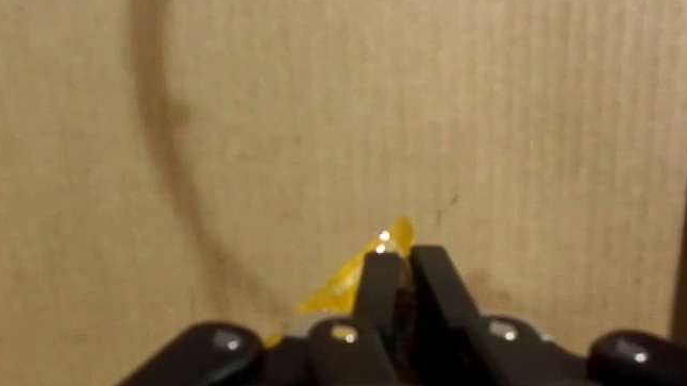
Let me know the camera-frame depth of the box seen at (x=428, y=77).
I'd say 0.281 m.
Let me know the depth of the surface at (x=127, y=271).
I'd say 0.290 m.
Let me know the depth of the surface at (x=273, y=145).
I'd say 0.282 m.
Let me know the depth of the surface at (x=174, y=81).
I'd say 0.271 m.
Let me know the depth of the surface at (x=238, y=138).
I'd say 0.280 m.
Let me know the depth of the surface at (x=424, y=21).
I'd say 0.276 m.
